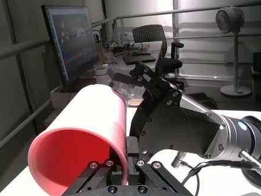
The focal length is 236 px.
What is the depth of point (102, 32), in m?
2.787
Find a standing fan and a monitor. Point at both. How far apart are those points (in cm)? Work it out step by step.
Standing fan: pixel (230, 20), depth ≈ 241.3 cm
Monitor: pixel (71, 41), depth ≈ 122.2 cm
Gap across the image ≈ 149.3 cm
Depth gap = 241.3 − 122.2 = 119.1 cm
Distance = √(gap across the image² + depth gap²) = √(149.3² + 119.1²) = 191.0 cm
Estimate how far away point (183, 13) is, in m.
3.059
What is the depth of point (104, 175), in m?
0.134
